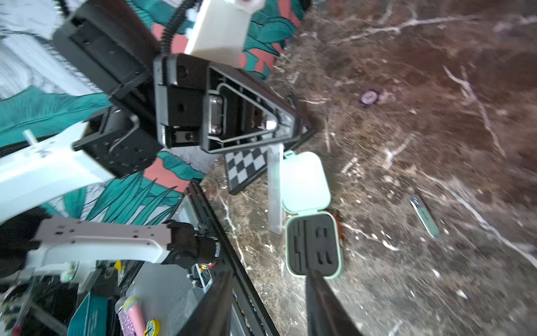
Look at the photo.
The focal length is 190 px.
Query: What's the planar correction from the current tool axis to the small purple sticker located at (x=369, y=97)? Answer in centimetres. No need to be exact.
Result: right by 21 centimetres / up by 4 centimetres
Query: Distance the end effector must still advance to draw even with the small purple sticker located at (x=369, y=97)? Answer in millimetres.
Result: 356 millimetres
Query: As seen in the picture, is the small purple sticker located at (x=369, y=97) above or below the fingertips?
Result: above
